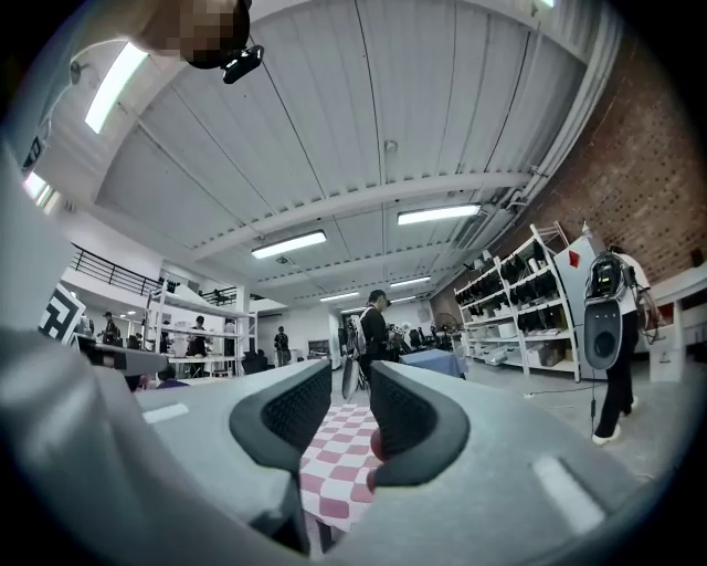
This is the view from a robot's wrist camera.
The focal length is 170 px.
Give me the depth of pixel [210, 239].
Around 221.9 centimeters

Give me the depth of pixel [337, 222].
Around 248.9 centimeters

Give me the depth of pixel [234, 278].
Around 332.0 centimeters

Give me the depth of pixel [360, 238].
Around 297.1 centimeters

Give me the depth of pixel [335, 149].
Around 141.0 centimeters

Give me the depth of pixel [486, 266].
Around 287.8 centimeters

